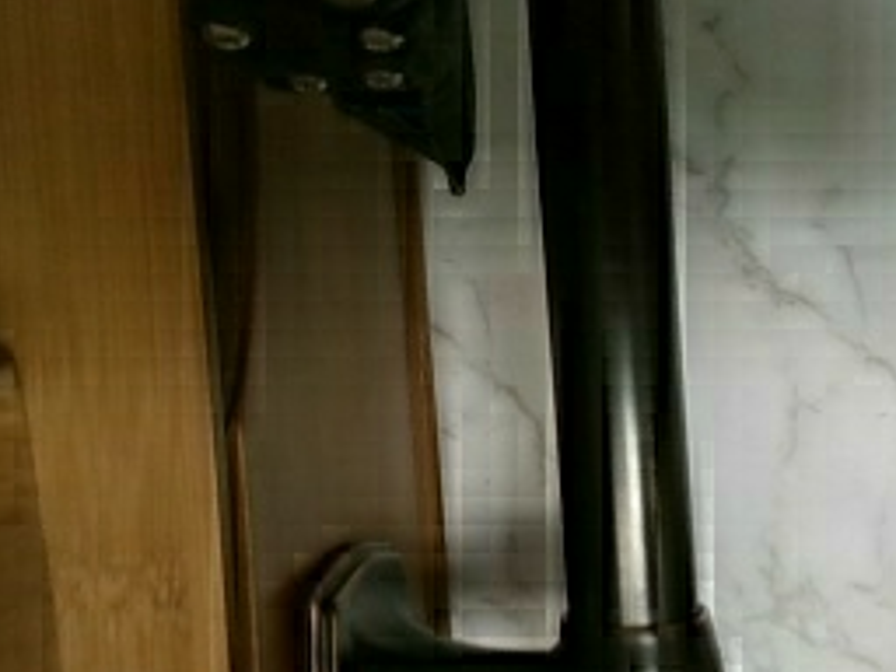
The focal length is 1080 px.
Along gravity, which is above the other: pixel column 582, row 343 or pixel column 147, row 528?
Pixel column 147, row 528
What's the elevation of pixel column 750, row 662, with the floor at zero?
0.0 cm
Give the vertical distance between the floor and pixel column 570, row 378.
8.1 cm
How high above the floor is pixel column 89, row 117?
12.8 cm
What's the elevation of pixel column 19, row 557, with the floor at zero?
13.4 cm
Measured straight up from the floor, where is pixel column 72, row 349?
12.9 cm
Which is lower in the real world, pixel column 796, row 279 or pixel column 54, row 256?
Pixel column 796, row 279
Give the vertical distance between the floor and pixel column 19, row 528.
13.4 cm
